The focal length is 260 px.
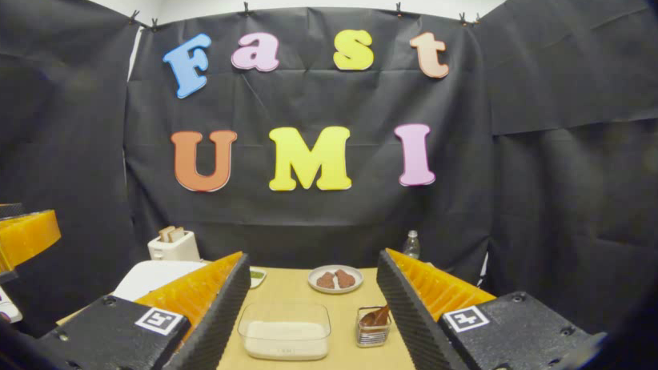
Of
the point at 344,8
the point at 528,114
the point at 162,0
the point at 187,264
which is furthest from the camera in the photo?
the point at 162,0

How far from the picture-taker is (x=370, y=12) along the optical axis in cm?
108.4

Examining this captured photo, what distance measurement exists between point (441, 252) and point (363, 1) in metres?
1.744

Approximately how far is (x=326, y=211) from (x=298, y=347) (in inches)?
26.74

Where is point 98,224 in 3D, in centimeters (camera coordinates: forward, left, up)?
(82.0, 105.5, -26.0)

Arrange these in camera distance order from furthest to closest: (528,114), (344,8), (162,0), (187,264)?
(162,0) → (344,8) → (528,114) → (187,264)

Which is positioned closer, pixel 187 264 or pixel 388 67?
pixel 187 264

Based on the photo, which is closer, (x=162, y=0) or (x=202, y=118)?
(x=202, y=118)

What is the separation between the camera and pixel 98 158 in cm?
80.6

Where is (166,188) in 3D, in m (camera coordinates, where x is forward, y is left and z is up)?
(0.996, 0.726, -0.039)

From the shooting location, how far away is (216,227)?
3.459ft

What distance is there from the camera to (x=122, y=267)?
887 millimetres

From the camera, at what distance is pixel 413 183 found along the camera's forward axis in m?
1.110

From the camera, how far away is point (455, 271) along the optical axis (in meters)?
1.149

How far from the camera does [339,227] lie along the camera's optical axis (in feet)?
3.616

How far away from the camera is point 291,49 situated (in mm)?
1052

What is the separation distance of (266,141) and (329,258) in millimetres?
645

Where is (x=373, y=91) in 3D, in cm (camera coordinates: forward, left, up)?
(110.6, -21.3, 48.2)

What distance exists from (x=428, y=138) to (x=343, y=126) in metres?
0.404

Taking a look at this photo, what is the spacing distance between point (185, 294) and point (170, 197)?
1.120m

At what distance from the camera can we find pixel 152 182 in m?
0.954

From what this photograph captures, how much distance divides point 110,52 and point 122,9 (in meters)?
0.628

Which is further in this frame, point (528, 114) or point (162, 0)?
point (162, 0)
